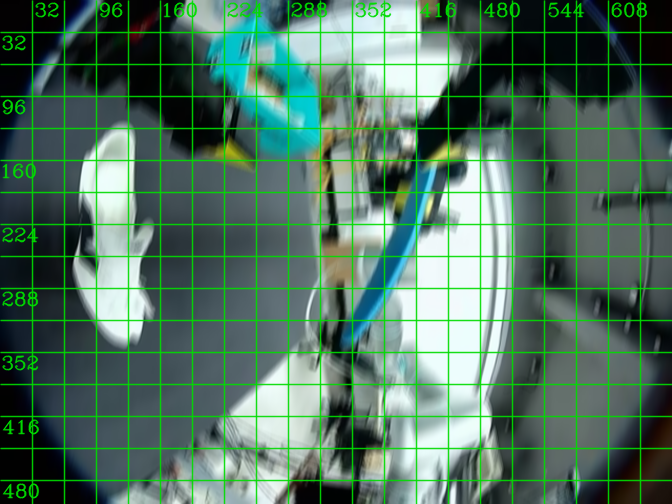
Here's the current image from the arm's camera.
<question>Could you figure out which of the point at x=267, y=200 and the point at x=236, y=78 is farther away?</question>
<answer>the point at x=267, y=200</answer>
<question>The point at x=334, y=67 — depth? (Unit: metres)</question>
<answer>about 2.572 m</answer>
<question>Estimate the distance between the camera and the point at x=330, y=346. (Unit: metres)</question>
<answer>about 2.449 m</answer>
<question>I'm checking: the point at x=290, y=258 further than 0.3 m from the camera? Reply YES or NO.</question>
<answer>YES</answer>
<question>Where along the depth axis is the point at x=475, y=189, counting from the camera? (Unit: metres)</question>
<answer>about 2.729 m</answer>
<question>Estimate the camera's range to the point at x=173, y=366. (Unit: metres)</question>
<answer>about 0.282 m</answer>
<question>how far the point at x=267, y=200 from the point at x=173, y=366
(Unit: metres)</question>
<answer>about 0.519 m</answer>
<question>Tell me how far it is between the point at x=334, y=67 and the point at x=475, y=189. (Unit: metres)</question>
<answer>about 2.800 m</answer>
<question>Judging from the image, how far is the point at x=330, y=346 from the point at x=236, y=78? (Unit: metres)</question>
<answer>about 2.630 m</answer>
